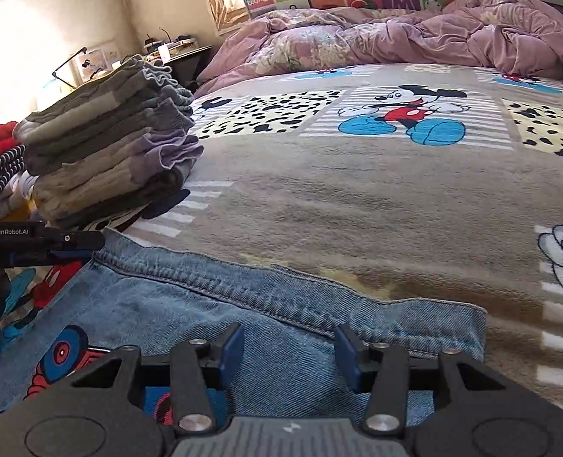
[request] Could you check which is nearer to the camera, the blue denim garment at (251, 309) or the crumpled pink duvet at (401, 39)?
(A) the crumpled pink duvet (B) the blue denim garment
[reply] B
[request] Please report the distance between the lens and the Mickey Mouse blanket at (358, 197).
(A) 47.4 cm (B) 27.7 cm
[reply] B
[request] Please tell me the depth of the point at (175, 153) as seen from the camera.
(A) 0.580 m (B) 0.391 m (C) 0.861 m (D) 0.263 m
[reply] B
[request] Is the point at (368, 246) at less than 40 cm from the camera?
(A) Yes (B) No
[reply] A
